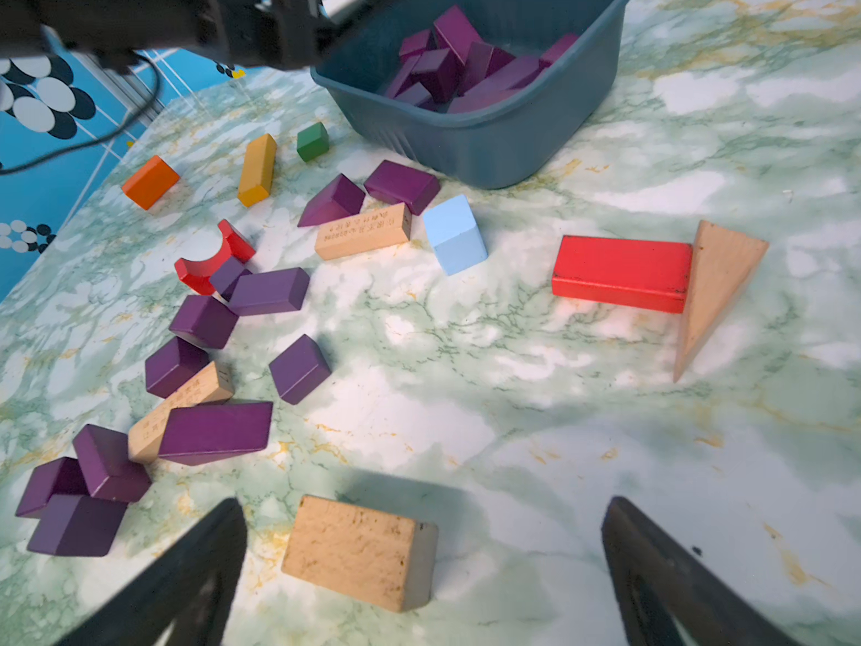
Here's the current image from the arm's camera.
What does the tan block at column 355, row 551 measure lengthwise? I need it in centimeters. Digits only.
6.4
Which has the larger depth value, the tan block at column 355, row 551 or the red bar at column 619, row 272?
red bar
Can you tell me whether the light-blue block at column 453, row 233 or the orange block at column 149, row 182 is closer to the camera?
light-blue block
Depth estimate for the tan wedge at column 718, row 281, please. I need it in centimeters. Digits only.
15.3
